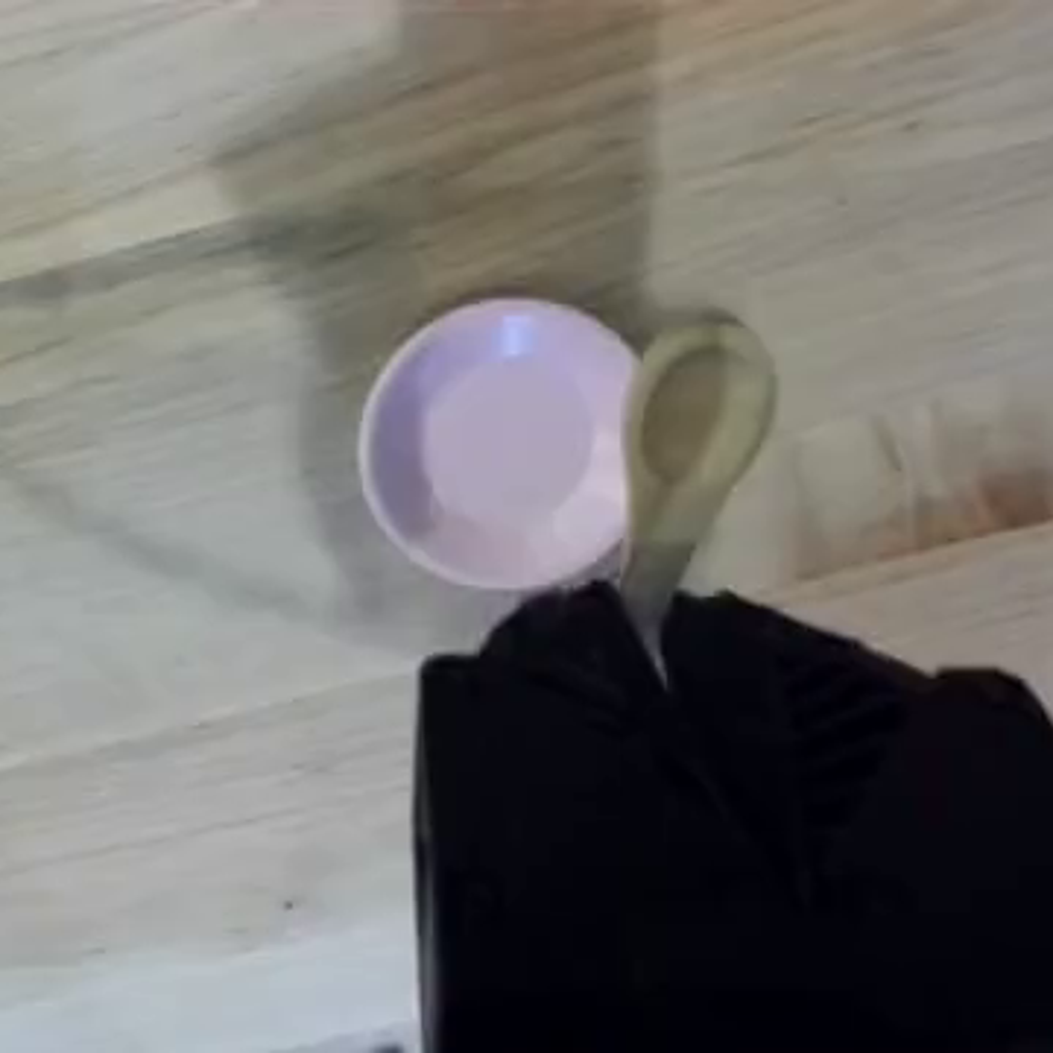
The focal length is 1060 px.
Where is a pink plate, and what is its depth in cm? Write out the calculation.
Location: (489, 437)
Opposite edges: (487, 585), (502, 299)
Apparent span = √((502 - 487)² + (585 - 299)²) = 286 px
Real span ≈ 7.6 cm
Depth = focal length · real span / apparent span = 1060 · 7.6 / 286 = 28.2 cm
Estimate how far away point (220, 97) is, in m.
0.247
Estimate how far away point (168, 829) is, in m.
0.330
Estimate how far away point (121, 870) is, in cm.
33.6
